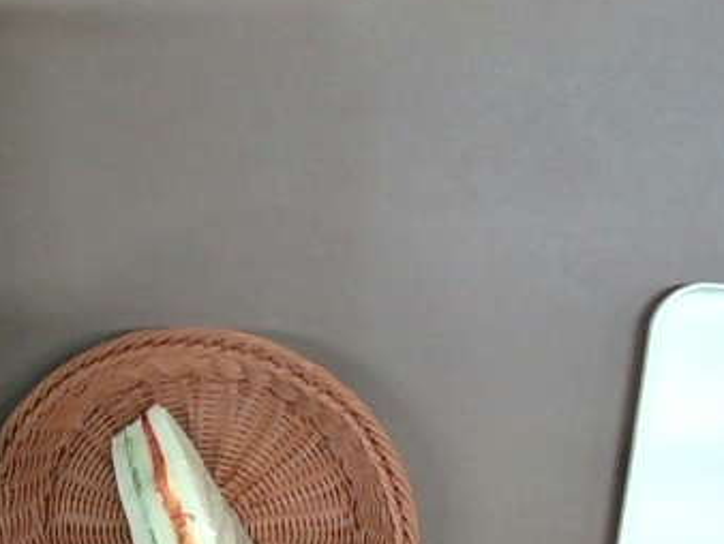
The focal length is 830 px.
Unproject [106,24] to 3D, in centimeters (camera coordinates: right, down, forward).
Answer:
(-16.6, -15.9, 54.5)

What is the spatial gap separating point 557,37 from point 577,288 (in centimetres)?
16.3

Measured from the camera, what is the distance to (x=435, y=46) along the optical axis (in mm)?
565

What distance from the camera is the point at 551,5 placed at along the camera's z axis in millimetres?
569

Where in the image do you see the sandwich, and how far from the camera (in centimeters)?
(185,530), 47.3 centimeters

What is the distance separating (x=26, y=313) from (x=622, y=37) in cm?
43.4

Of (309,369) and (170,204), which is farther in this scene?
(170,204)

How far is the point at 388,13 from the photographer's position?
0.56m

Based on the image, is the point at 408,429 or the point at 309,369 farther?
the point at 408,429

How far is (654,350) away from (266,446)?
274mm

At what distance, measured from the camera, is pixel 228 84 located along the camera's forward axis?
555mm

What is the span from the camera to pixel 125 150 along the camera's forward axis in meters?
0.55

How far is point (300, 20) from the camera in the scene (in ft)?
1.82

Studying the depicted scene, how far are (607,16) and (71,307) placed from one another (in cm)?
40.0

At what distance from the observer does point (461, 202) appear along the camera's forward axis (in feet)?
1.88

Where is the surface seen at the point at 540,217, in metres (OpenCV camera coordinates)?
(0.118, -0.035, 0.579)

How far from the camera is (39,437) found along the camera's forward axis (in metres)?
0.52
